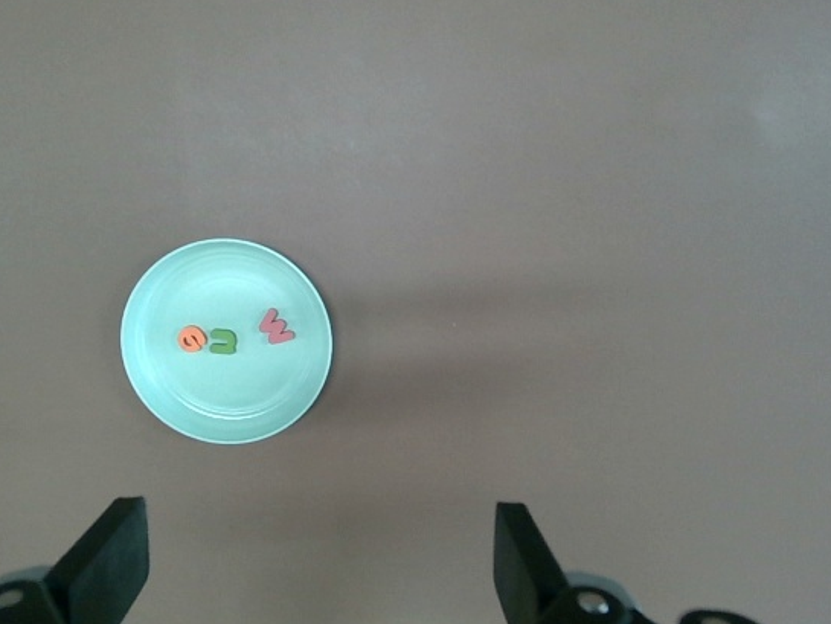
<question>Is 9 inches more than the distance from the fingertips to the green plate @ <147, 371>? Answer yes or no.</question>
<answer>No.</answer>
